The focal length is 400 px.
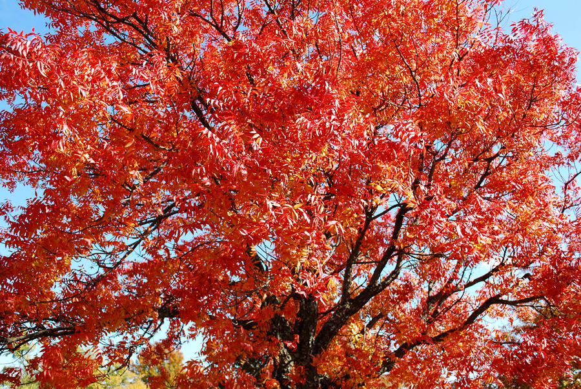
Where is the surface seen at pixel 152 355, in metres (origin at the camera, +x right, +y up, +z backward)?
(-2.90, -3.38, -8.32)

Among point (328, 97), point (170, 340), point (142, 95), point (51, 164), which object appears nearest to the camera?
point (328, 97)

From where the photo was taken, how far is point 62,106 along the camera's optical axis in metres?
4.49

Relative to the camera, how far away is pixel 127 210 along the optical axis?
702cm

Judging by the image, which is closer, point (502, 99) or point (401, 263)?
point (502, 99)

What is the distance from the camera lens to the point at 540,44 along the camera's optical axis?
6.37 m

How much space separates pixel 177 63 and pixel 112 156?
101 inches

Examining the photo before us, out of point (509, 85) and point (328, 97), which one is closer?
point (328, 97)

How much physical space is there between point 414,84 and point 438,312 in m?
4.67

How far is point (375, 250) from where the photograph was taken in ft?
31.4

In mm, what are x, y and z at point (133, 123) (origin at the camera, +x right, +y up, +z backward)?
(-2285, 1032, -5770)

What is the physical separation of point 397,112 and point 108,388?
2577 cm

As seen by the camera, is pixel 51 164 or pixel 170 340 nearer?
pixel 51 164

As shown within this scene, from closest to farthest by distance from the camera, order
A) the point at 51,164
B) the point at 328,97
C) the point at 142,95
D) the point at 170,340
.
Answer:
the point at 328,97 → the point at 51,164 → the point at 142,95 → the point at 170,340

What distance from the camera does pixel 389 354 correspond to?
26.2 ft

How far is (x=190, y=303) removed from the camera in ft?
20.3

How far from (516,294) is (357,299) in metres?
3.10

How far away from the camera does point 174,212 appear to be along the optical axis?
7.04 m

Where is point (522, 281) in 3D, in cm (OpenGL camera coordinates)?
(442, -165, -752)

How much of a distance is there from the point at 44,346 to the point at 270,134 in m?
4.98

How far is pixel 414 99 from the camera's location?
665 centimetres

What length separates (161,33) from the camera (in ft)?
21.9

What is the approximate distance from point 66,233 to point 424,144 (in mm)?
5711
